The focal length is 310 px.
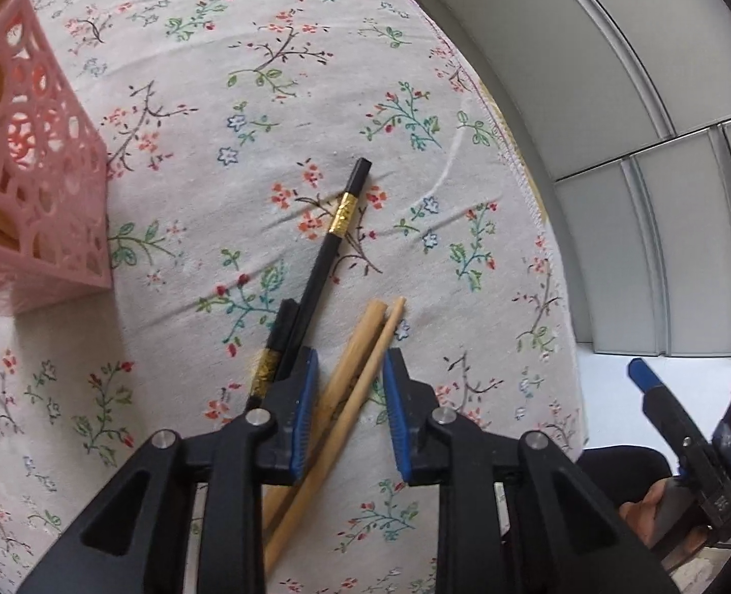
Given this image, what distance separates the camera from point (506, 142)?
0.137 m

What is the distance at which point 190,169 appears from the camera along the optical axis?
0.280 ft

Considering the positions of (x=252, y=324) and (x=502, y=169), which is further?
(x=502, y=169)

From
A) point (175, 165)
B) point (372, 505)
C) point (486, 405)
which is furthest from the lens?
point (486, 405)

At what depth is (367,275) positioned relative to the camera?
4.21 inches

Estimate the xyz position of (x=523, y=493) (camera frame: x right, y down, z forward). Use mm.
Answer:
(38, 47, 57)

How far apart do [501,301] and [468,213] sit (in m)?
0.041

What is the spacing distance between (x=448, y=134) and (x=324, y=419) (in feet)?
0.418

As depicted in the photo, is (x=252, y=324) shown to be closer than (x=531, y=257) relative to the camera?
Yes

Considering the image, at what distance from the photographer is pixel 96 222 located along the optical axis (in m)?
0.068

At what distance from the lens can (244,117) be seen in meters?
0.092

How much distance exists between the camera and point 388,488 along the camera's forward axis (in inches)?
4.22

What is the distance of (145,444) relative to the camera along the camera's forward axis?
0.056 metres

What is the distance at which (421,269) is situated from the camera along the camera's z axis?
115mm

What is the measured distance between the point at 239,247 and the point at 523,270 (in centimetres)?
12.3

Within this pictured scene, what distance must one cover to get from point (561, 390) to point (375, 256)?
0.134 metres

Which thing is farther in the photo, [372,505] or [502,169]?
[502,169]

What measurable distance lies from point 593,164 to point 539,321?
54.5 centimetres

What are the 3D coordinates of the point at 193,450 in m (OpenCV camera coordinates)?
(-0.042, 0.039, 0.062)

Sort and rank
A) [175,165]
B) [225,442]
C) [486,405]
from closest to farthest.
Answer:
[225,442]
[175,165]
[486,405]

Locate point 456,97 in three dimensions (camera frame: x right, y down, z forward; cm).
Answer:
(4.7, -9.7, 12.7)

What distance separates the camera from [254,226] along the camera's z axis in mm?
93

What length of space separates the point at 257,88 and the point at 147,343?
0.323ft
